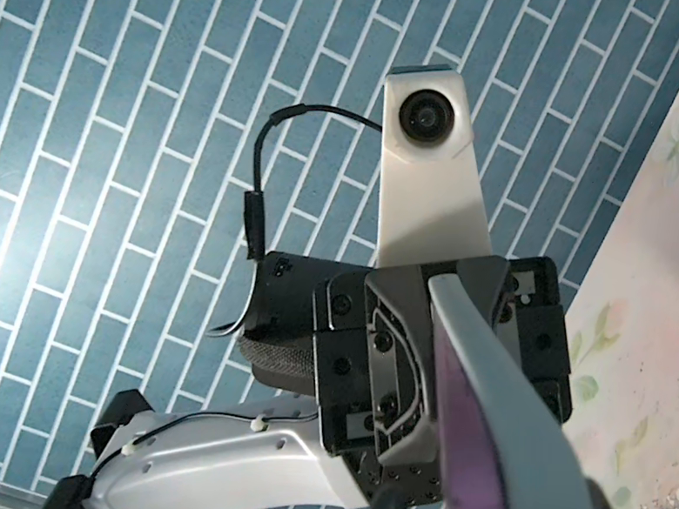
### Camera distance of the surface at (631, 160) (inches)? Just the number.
28.1

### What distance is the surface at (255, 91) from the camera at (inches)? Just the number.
29.0

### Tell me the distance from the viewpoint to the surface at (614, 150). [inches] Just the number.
28.0

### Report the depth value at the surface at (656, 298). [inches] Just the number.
21.5

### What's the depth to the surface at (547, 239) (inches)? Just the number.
30.0

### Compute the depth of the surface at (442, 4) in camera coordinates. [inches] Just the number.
26.7

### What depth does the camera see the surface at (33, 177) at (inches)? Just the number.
31.5

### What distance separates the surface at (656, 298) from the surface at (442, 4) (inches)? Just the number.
15.8

